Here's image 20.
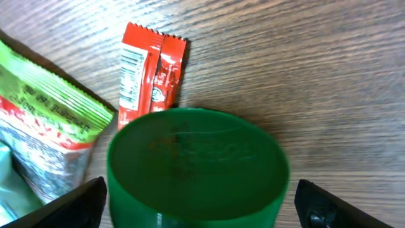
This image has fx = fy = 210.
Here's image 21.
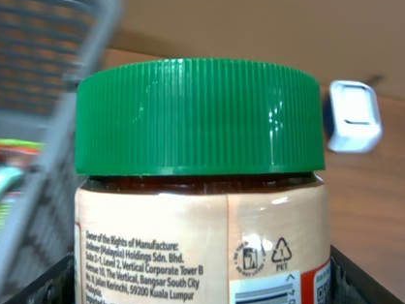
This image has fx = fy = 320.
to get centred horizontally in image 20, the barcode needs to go right.
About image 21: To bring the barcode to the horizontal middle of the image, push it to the left.
